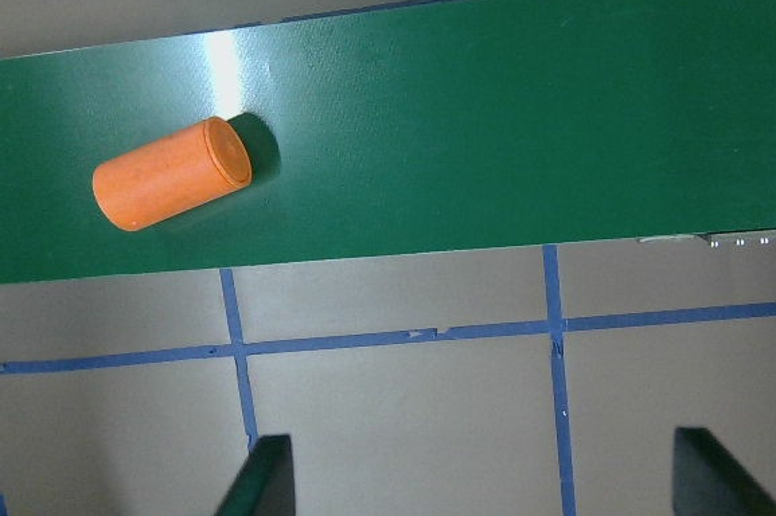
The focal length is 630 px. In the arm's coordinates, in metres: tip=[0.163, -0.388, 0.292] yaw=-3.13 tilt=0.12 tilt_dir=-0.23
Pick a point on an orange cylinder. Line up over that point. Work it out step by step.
Orange cylinder: pixel (195, 165)
Spot straight below the gripper: (497, 264)
Offset right in the image ≈ -0.175 m
Offset up in the image ≈ 0.076 m
Image right, in the arm's axes = (cos(yaw), sin(yaw)) = (cos(-3.13), sin(-3.13)) = (-1.000, -0.012)
Image up, in the arm's axes = (-sin(yaw), cos(yaw)) = (0.012, -1.000)
Move = offset right × image right + offset up × image up = -0.175 × (-1.000, -0.012) + 0.076 × (0.012, -1.000) = (0.176, -0.074) m
Target = tip + move = (0.163, -0.388) + (0.176, -0.074) = (0.339, -0.462) m
Length of the move = √(0.176² + (-0.074)²) = 0.191 m
Lined up already (within 0.02 m)? 0.191 ≥ 0.02, so no
